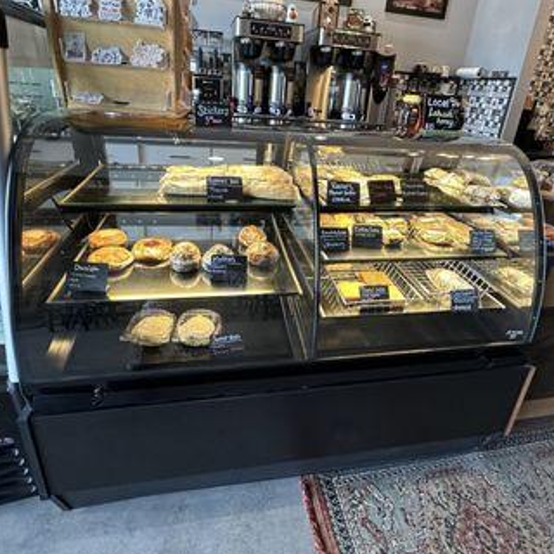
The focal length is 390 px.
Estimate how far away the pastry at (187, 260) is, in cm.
164.9
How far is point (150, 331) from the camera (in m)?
1.58
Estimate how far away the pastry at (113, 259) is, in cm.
160.4
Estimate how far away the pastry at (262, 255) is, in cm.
170.3
